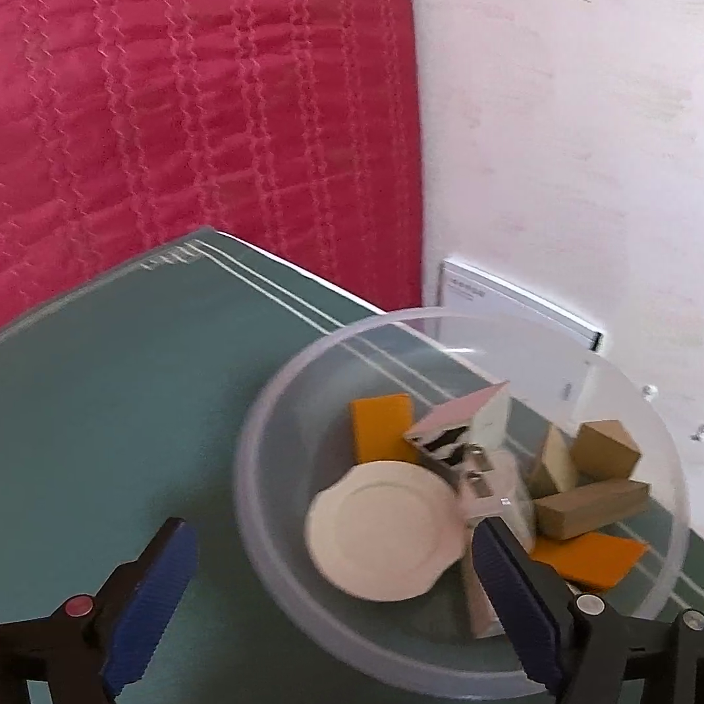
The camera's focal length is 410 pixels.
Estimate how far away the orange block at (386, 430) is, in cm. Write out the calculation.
True size: about 2.9 cm
Edge pixels: (352, 433), (410, 428)
Size in pixels = sqrt((410 - 352)^2 + (433 - 428)^2) = 58 px
Depth = focal length * true size / size in pixels = 410 * 2.9 / 58 = 20.5 cm
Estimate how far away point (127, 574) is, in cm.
7.8
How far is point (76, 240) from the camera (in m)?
0.439
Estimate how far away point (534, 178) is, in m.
0.597
